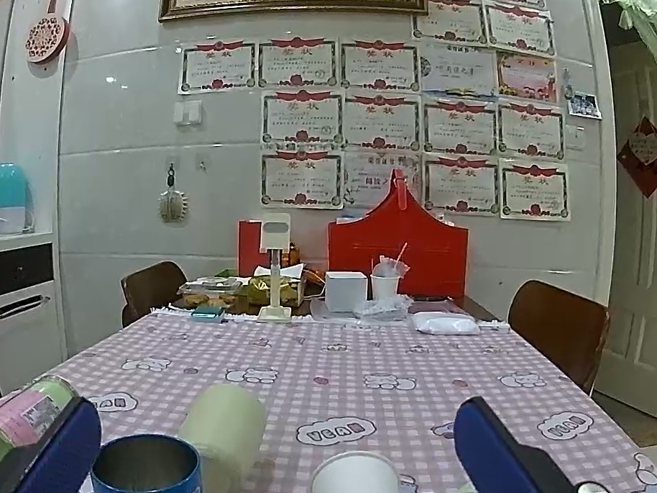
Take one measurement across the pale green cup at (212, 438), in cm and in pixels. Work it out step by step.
True size ≈ 7.3 cm
Endpoints: (182, 423), (256, 460)
Apparent size = √((256 - 182)² + (460 - 423)²) = 83 px
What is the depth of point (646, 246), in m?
1.716
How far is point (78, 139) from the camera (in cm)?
156.2
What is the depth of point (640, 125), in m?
1.642
